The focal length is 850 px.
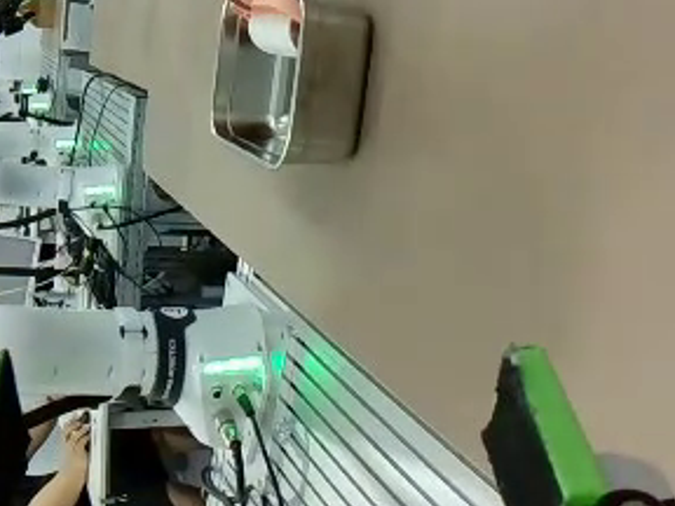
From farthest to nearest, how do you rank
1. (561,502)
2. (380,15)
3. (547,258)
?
(380,15), (547,258), (561,502)

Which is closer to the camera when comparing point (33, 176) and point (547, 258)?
point (547, 258)

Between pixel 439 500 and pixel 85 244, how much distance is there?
1856 millimetres

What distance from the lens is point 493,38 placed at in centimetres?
44.5

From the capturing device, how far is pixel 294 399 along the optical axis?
3.378 ft

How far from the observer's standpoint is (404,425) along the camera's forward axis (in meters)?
0.813

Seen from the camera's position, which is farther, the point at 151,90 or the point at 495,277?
the point at 151,90

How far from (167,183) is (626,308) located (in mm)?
789

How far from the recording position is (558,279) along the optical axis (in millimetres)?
398

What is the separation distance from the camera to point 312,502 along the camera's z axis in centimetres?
98.5

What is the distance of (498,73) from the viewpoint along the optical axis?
442 mm

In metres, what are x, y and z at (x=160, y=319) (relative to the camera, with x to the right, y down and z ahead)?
(-0.222, 0.087, 1.058)

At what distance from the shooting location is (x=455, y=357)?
47.3 cm

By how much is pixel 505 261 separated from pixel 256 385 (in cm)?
68.3

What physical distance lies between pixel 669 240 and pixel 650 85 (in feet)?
0.218

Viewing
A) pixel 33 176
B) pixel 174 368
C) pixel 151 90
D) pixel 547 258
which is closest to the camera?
pixel 547 258

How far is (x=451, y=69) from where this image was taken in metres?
0.480

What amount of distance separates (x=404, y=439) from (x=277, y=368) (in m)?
0.290

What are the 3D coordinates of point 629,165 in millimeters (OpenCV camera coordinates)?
(128, -36, 356)

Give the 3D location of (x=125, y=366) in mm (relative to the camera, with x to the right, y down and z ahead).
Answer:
(-258, 143, 1022)

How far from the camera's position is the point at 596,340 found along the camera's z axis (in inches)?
14.70

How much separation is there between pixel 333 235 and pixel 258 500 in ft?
1.994

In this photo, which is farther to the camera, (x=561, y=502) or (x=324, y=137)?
(x=324, y=137)
